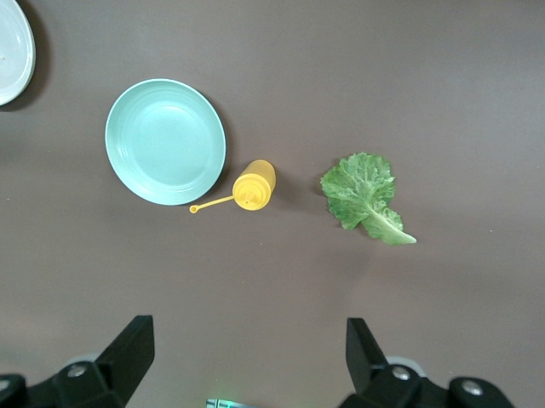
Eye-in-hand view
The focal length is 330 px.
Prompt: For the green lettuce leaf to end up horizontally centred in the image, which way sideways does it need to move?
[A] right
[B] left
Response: [B]

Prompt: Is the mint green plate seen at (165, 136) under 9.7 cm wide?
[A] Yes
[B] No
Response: [B]

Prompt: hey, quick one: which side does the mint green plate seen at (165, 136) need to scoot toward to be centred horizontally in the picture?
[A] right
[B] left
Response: [A]

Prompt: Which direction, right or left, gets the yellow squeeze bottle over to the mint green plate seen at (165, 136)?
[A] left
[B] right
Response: [A]

